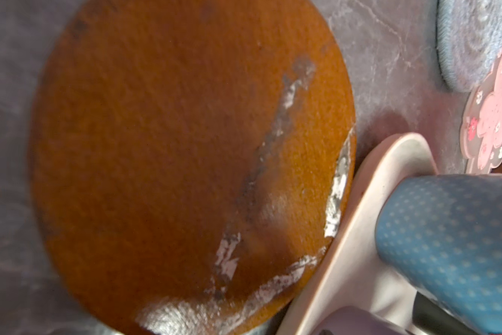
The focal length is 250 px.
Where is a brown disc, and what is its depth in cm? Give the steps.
Pixel: (222, 240)
Opposite edges: (30, 161), (352, 161)
Size in pixels = 352 - 30 = 322 px
Real size ≈ 10.4 cm
Depth = focal length · real size / size in pixels = 250 · 10.4 / 322 = 8.1 cm
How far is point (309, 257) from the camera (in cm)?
10.7
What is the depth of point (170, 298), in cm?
7.8
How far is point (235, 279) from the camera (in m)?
0.089
